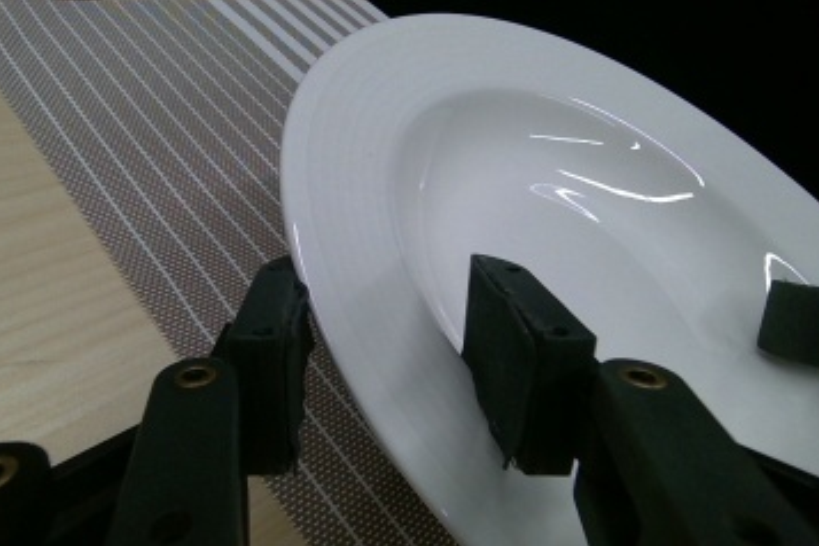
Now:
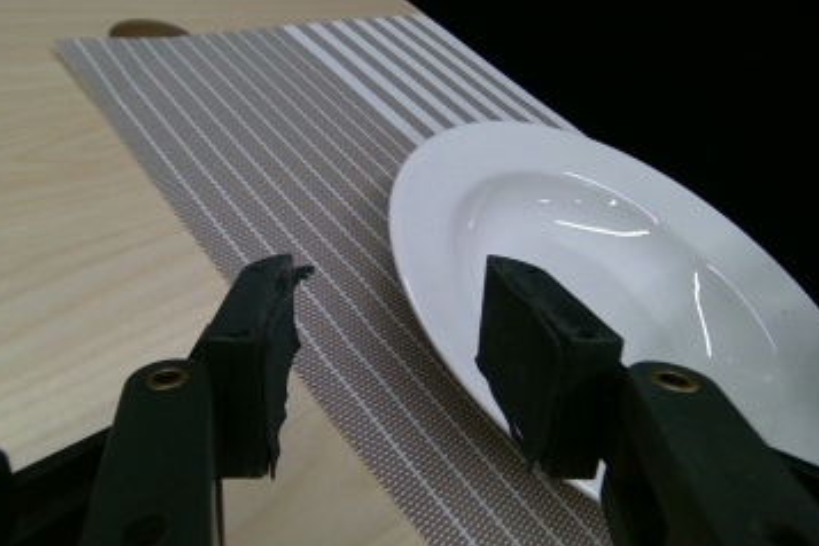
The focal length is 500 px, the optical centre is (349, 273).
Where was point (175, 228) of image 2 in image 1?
[48, 182]
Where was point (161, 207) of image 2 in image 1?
[36, 162]
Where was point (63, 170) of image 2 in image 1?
out of view
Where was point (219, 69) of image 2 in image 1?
[127, 33]
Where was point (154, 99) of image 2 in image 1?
[48, 57]
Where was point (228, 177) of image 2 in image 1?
[118, 136]
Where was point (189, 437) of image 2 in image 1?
on the gripper
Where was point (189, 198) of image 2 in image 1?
[70, 154]
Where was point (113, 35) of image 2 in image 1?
out of view
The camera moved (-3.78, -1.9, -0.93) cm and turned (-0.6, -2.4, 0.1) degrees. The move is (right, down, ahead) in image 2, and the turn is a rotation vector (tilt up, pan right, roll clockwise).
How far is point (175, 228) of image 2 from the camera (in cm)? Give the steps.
Same point in image 1: (48, 182)
Lens distortion: small
With the camera's turn undone = (48, 182) rotated by (0.6, 2.4, -0.1) degrees = (75, 179)
Parallax in x = 75 - 175 = -100 px
Pixels from centre = 75 - 349 = -274 px
Depth = (focal length * move right - pixels from centre * move ahead) / parallax = (500 * (-3.78) - (-274) * (-0.93)) / (-100) = (-1890 - 254.82) / (-100) = -2144.82 / (-100) = 21.4 cm
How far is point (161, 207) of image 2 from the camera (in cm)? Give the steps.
Same point in image 1: (36, 162)
Lens distortion: small
With the camera's turn undone = (36, 162) rotated by (0.6, 2.4, -0.1) degrees = (64, 160)
Parallax in x = 64 - 161 = -97 px
Pixels from centre = 64 - 349 = -285 px
Depth = (focal length * move right - pixels from centre * move ahead) / parallax = (500 * (-3.78) - (-285) * (-0.93)) / (-97) = (-1890 - 265.05) / (-97) = -2155.05 / (-97) = 22.2 cm
